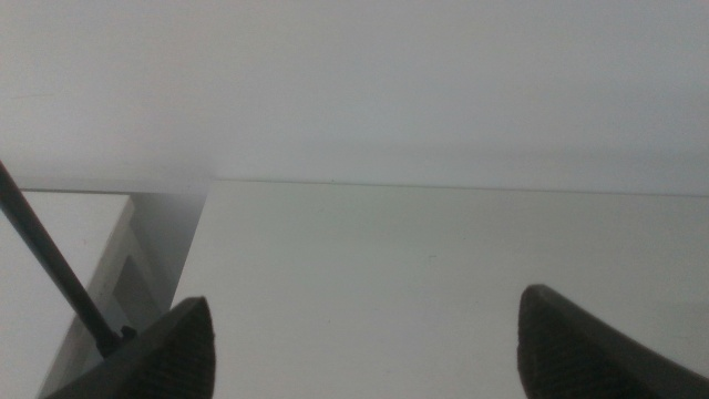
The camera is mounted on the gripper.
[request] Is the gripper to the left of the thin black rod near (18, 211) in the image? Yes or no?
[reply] no
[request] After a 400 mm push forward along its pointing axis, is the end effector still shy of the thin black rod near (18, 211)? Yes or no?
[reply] no
